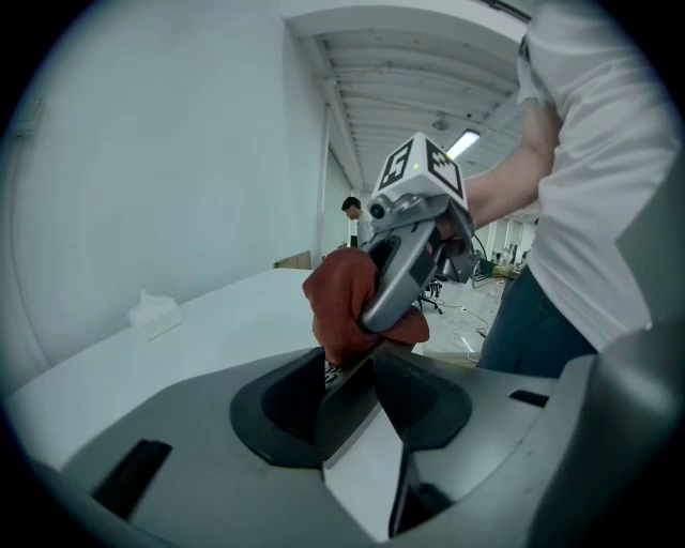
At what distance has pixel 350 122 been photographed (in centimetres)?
193.1

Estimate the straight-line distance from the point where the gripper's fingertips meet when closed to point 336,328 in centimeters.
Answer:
1.9

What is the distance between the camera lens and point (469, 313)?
239.6 cm

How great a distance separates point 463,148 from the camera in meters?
1.619

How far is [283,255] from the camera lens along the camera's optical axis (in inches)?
42.72

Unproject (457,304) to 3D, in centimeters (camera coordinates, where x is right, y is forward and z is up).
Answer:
(211.8, 267.6, -63.5)

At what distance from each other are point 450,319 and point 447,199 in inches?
109.53

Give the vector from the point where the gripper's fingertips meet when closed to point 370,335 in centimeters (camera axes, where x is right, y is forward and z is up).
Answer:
(1.1, 0.7, 0.5)

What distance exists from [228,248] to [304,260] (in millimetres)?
848

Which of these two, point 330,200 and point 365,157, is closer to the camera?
point 330,200

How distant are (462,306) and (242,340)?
335.6 cm

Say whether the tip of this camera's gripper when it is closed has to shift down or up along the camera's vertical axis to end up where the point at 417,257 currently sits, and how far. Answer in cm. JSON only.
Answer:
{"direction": "up", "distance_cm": 6.4}

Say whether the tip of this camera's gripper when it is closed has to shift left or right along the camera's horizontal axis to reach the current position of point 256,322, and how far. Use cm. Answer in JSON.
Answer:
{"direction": "left", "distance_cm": 20.5}

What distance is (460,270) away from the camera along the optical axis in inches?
6.30

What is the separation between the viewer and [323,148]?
1504mm

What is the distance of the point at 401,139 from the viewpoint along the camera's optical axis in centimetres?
222.8

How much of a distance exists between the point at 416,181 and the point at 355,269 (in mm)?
90

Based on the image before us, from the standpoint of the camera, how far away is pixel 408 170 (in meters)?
0.124

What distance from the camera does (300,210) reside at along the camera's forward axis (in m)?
1.270

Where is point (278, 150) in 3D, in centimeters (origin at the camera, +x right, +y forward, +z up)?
(-40.6, 80.7, 73.6)

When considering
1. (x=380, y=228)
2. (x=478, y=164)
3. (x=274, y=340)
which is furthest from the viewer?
(x=478, y=164)

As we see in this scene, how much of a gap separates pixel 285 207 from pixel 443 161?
3.560 feet

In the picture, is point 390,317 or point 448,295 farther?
point 448,295

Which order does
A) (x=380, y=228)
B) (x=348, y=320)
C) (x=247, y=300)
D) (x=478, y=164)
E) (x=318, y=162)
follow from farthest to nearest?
1. (x=478, y=164)
2. (x=318, y=162)
3. (x=247, y=300)
4. (x=380, y=228)
5. (x=348, y=320)

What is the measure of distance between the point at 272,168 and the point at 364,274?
999 mm

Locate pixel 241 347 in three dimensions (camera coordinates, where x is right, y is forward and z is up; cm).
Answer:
(-18.9, 24.8, -13.9)

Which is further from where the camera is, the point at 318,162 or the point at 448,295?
the point at 448,295
